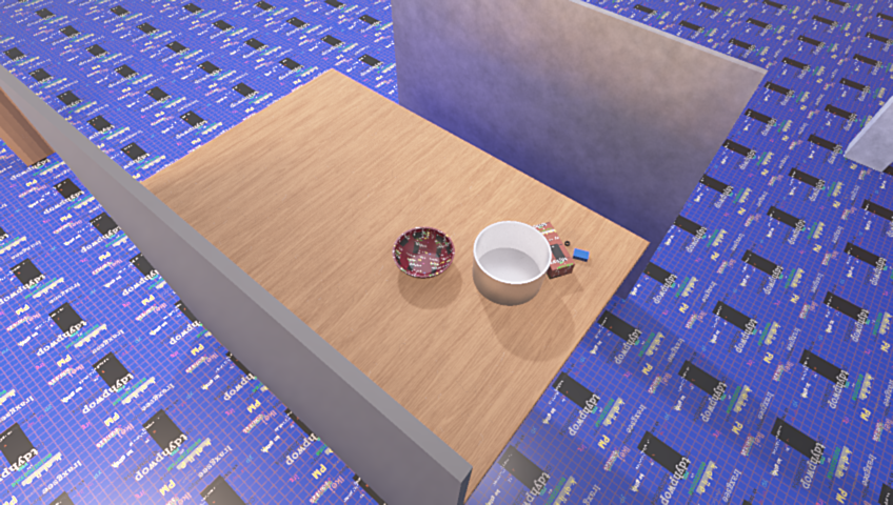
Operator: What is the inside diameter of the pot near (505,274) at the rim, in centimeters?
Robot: 16.3 cm
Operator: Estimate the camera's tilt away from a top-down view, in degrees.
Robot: 36°
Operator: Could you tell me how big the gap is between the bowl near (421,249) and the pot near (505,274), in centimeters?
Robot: 4.4 cm
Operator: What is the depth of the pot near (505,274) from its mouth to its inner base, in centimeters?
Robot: 9.4 cm
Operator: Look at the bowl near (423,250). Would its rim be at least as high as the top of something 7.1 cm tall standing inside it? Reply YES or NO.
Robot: NO
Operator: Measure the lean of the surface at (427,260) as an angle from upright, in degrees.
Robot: 90°
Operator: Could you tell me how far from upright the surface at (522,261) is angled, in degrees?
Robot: 90°
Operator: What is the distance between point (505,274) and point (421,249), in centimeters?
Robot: 21.2 cm
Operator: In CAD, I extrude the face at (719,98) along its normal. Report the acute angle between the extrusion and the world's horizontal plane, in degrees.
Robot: 0°
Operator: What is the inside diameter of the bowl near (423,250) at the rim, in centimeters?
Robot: 13.8 cm
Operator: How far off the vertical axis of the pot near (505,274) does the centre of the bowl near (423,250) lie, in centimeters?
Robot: 20.1 cm
